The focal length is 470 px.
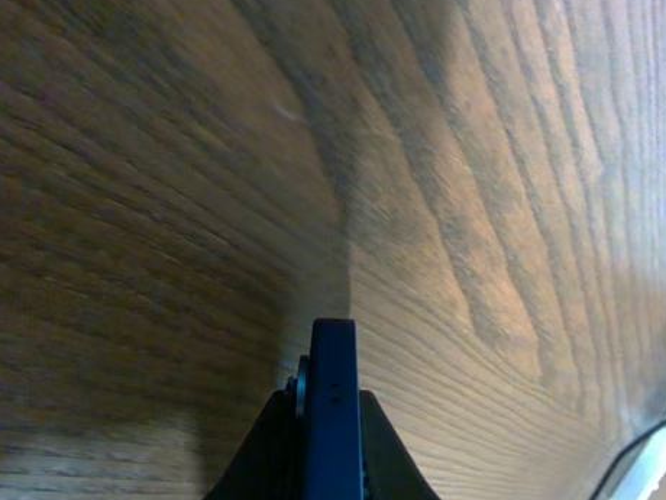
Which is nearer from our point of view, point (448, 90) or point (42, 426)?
point (42, 426)

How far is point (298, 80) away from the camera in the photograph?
0.237ft

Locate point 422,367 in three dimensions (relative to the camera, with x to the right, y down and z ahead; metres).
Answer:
(0.025, 0.034, 0.135)

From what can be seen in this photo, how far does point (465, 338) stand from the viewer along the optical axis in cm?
14.4

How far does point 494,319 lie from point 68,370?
123mm

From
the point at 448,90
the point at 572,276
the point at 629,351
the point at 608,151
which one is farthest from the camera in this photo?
the point at 629,351

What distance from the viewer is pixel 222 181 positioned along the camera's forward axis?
71 millimetres

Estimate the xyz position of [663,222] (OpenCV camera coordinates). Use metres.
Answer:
(0.160, -0.013, 0.227)

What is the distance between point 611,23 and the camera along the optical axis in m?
0.122

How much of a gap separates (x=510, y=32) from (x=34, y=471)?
0.118m

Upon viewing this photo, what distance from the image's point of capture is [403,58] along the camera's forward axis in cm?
8.3

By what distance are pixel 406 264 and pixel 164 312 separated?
5.6cm

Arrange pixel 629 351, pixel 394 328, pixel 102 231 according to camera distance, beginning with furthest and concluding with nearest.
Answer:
pixel 629 351
pixel 394 328
pixel 102 231

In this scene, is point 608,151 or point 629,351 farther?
point 629,351

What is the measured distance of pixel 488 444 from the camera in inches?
7.90

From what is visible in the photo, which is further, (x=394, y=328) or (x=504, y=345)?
(x=504, y=345)

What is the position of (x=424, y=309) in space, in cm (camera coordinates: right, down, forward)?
(2.4, 1.5, 12.3)

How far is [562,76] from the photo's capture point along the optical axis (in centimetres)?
11.8

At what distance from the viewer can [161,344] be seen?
0.250 ft

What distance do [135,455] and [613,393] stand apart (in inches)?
13.17

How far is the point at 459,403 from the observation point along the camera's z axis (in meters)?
0.163

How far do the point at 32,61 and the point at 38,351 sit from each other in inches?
1.49

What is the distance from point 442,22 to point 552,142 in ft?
0.196
